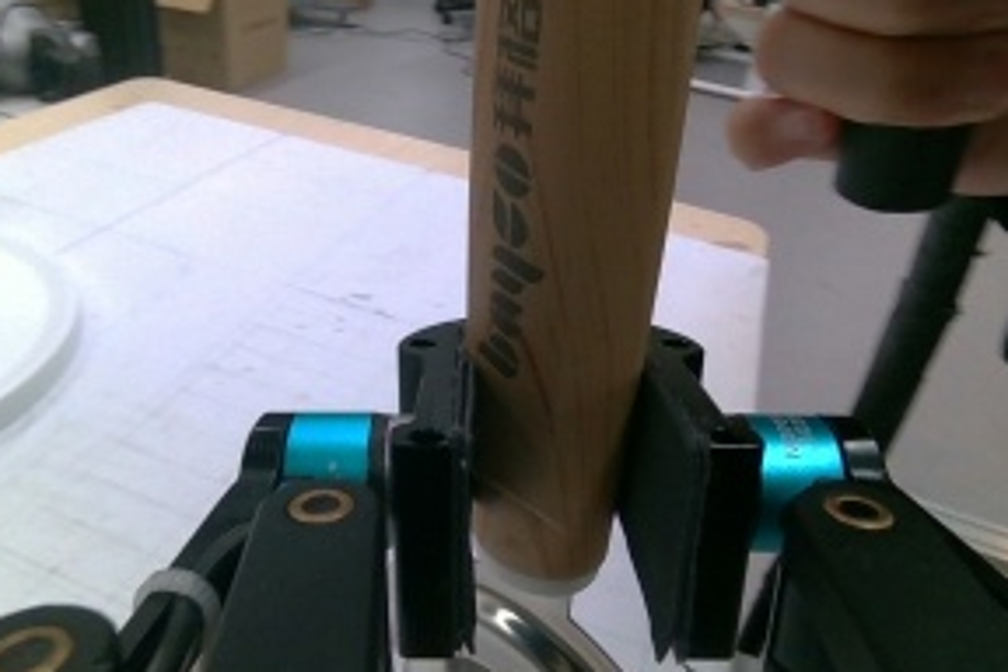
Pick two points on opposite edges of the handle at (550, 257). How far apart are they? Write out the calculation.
True size ≈ 2.1 cm
Edges: (471, 255), (660, 262)
Size in pixels = sqrt((660 - 471)^2 + (262 - 255)^2) = 189 px
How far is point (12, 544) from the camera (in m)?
0.259
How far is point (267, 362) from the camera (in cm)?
35.6
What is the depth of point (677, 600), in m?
0.080
